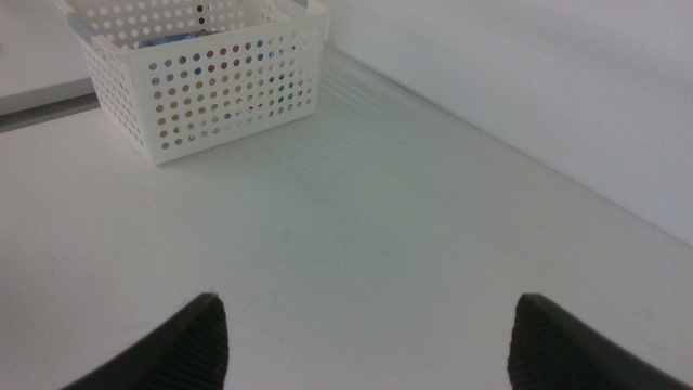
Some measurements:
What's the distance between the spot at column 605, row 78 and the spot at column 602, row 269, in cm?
21 centimeters.
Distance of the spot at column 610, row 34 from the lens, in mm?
526 millimeters.
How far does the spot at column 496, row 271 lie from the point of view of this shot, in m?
0.48 meters.
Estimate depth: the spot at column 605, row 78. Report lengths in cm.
55 centimeters.
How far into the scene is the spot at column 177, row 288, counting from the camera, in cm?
44 centimeters.
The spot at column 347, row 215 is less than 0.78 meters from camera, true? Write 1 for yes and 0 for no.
1
